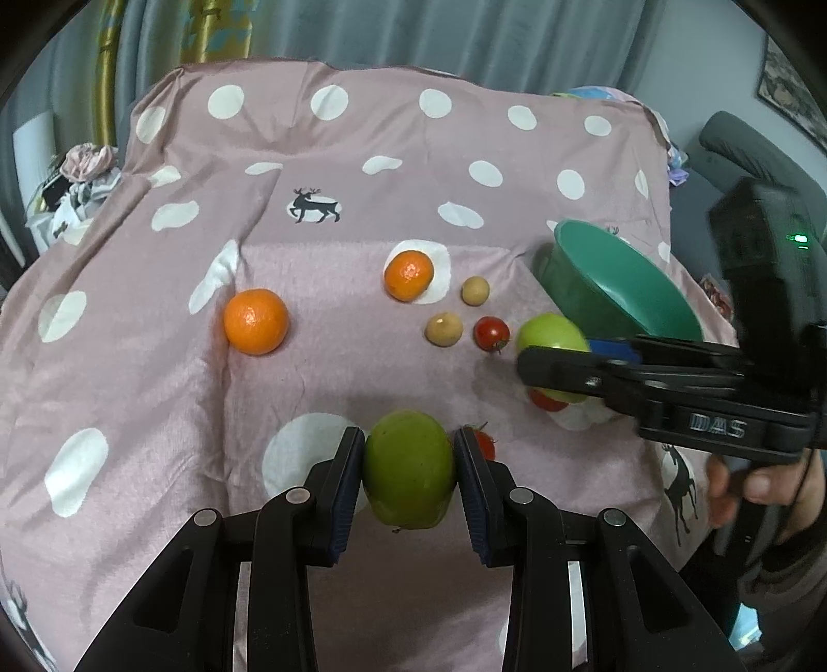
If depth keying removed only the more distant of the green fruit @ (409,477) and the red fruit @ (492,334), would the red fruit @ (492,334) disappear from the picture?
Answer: Yes
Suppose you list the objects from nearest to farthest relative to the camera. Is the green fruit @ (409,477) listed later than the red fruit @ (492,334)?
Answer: No
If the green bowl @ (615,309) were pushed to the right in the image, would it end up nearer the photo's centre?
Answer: No
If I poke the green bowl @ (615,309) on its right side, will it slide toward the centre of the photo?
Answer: Yes
